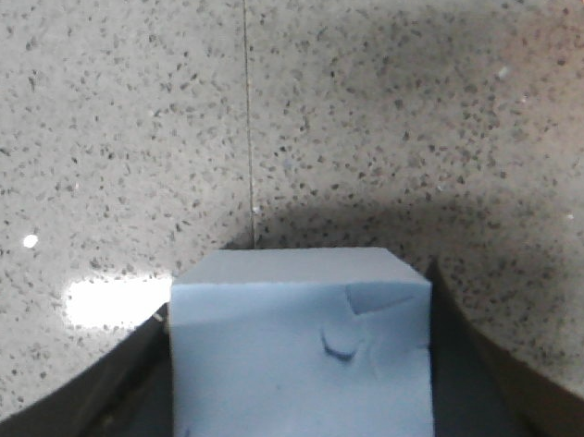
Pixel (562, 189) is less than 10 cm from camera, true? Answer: no
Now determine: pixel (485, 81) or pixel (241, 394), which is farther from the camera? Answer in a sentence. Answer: That would be pixel (485, 81).
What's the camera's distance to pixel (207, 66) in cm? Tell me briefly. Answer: Somewhere near 15.8 cm.
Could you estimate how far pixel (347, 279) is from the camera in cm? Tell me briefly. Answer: Around 10.1 cm.
